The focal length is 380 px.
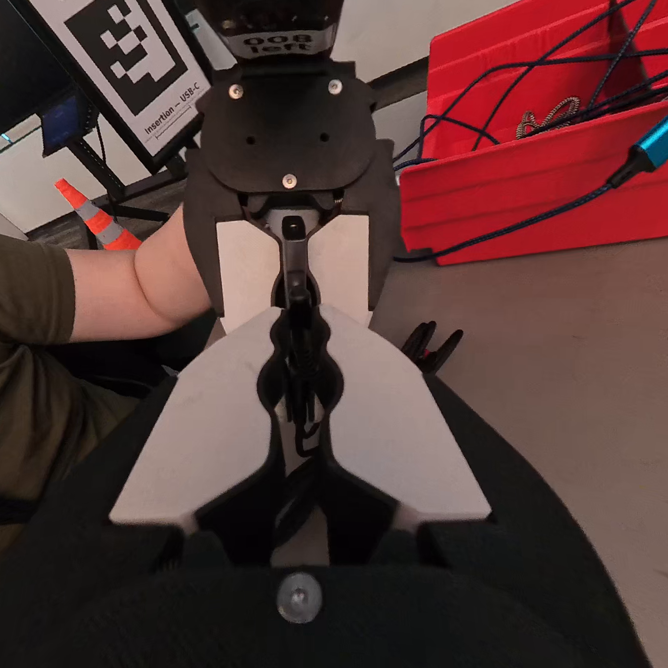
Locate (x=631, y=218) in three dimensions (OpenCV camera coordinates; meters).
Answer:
(0.185, -0.073, 0.255)

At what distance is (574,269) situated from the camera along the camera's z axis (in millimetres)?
279

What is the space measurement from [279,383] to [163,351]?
1.944ft

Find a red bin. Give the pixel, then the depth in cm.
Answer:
[538,194], 24.8 cm

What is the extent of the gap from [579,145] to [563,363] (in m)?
0.12

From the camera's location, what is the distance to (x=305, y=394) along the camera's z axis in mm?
154

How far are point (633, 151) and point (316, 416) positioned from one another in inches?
7.22

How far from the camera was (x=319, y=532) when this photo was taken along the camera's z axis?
235 millimetres

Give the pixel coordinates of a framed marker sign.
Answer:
[118,43]

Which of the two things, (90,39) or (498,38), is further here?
(90,39)

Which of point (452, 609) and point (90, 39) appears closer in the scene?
point (452, 609)

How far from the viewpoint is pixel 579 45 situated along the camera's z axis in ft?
1.12

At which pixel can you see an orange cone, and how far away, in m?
[98,219], 1.560 m

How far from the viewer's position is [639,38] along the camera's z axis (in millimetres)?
330

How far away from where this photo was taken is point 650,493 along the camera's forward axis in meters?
0.19

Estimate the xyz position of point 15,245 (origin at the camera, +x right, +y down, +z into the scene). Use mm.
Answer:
(-306, -84, 339)

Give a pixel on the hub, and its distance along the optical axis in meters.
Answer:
[293, 258], 0.134 meters

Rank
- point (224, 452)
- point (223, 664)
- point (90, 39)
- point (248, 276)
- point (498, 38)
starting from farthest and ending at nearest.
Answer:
point (90, 39) > point (498, 38) > point (248, 276) > point (224, 452) > point (223, 664)

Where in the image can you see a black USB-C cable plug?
[300, 350]

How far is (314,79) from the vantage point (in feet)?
0.51

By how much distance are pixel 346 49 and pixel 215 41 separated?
2.625ft

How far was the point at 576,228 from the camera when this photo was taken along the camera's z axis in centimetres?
26.9
